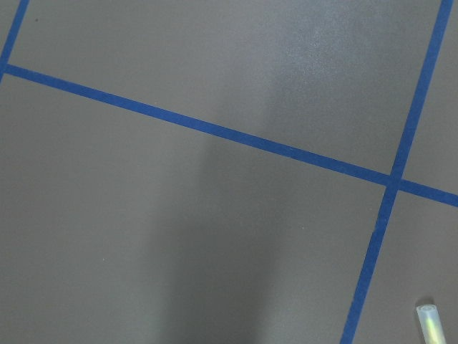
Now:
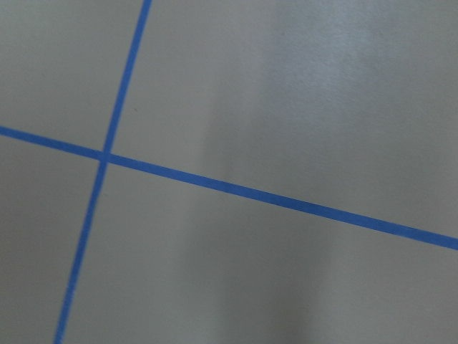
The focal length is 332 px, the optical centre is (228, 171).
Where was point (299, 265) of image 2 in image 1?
[185, 182]
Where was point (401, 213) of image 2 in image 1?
[288, 134]
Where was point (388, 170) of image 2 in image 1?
[279, 91]
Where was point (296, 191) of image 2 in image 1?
[189, 109]
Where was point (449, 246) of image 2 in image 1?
[330, 167]
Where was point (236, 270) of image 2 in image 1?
[123, 185]
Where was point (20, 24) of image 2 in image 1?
out of view
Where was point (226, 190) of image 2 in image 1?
[120, 105]
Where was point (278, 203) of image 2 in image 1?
[170, 120]
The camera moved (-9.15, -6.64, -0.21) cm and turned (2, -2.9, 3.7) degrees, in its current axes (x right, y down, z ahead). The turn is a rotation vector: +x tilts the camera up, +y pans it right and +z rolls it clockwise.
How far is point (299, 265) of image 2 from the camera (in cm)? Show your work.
Match in image 1: (185, 182)
Lens distortion: small
Corrected for the turn = (185, 182) rotated by (-2, 2.9, -3.7) degrees = (203, 196)
Shift in x = 203 - 299 = -96 px
Pixels from centre = 203 - 228 = -25 px
Depth = (focal length × move right - pixels from centre × move ahead) / shift = (332 × (-9.15) - (-25) × (-0.21)) / (-96) = (-3037.8 - 5.25) / (-96) = -3043.05 / (-96) = 31.7 cm
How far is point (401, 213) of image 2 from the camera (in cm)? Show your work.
Match in image 1: (288, 134)
Lens distortion: small
Corrected for the turn = (288, 134) rotated by (-2, 2.9, -3.7) degrees = (303, 141)
Shift in x = 303 - 401 = -98 px
Pixels from centre = 303 - 228 = 75 px
Depth = (focal length × move right - pixels from centre × move ahead) / shift = (332 × (-9.15) - 75 × (-0.21)) / (-98) = (-3037.8 - (-15.75)) / (-98) = -3022.05 / (-98) = 30.8 cm
